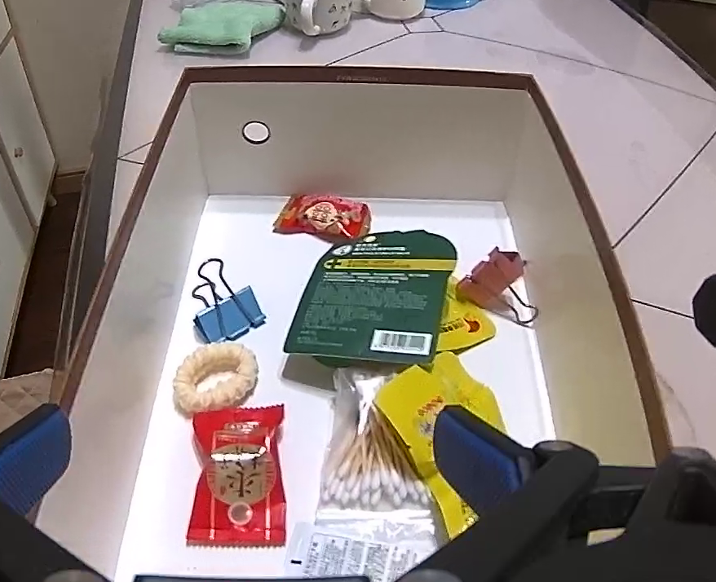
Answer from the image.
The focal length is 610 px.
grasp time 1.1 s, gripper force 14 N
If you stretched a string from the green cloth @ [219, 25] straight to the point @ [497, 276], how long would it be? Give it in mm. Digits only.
454

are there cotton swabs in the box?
yes, in a clear bag

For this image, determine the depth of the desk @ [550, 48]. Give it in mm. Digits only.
690

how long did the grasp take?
1.1 s

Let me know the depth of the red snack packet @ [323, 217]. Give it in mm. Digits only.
436

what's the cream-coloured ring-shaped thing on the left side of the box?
It looks like a fabric hair tie.

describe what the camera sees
An open white box with a brown rim on a tiled surface, holding small items like binder clips, snack packets, a hair tie and cotton swabs, with gripper fingers in the foreground.

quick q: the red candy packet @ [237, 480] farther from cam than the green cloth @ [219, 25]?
no

